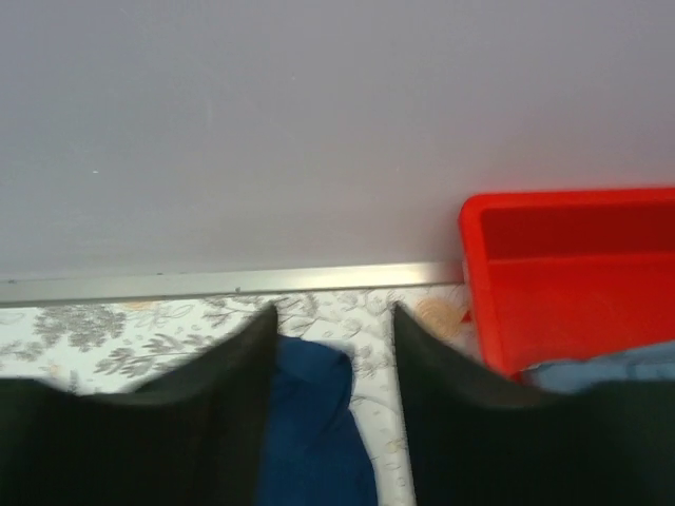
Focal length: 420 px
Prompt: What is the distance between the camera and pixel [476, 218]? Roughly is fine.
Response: ~29 cm

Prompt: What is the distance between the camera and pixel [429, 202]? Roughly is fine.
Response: ~30 cm

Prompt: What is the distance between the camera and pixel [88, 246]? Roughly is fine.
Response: ~34 cm

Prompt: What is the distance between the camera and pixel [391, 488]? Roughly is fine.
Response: ~29 cm

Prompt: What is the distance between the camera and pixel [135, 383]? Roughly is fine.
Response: ~33 cm

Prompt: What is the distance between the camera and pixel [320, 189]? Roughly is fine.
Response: ~29 cm

